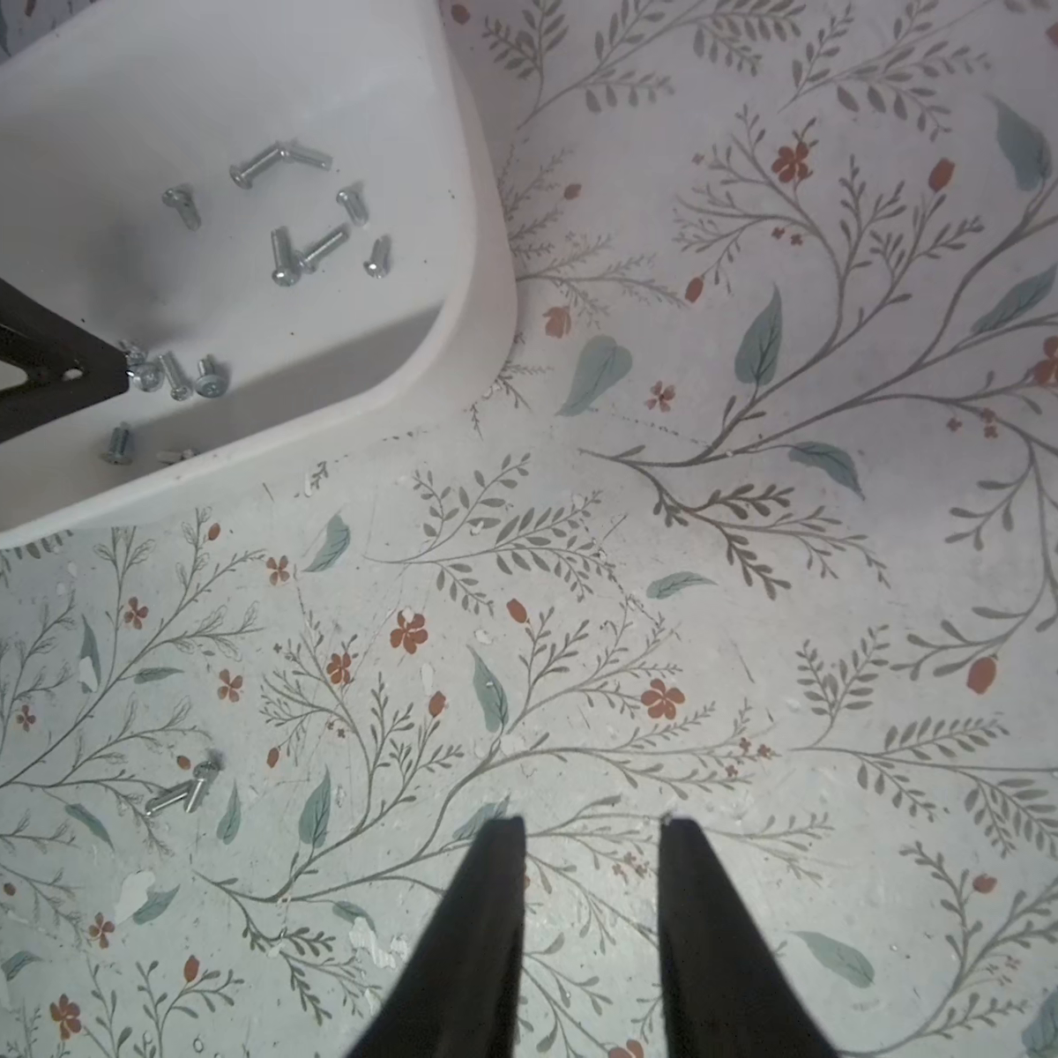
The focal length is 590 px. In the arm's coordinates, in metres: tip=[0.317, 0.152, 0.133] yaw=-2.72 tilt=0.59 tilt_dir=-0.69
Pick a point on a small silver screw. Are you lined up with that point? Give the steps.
Small silver screw: at (180, 196)
Where the gripper would land: (688, 689)
Error right in the picture ≈ -0.227 m
Error up in the picture ≈ 0.196 m
Picture right, in the arm's axes = (cos(yaw), sin(yaw)) = (cos(-2.72), sin(-2.72)) = (-0.912, -0.409)
Picture up, in the arm's axes = (-sin(yaw), cos(yaw)) = (0.409, -0.912)
Move = error right * picture right + error up * picture up = -0.227 * (-0.912, -0.409) + 0.196 * (0.409, -0.912) = (0.287, -0.086) m
Target = tip + move = (0.317, 0.152) + (0.287, -0.086) = (0.604, 0.066) m
Distance to move = sqrt(0.287^2 + (-0.086)^2) = 0.300 m
Lined up (within 0.02 m)? 0.300 >= 0.02, so no
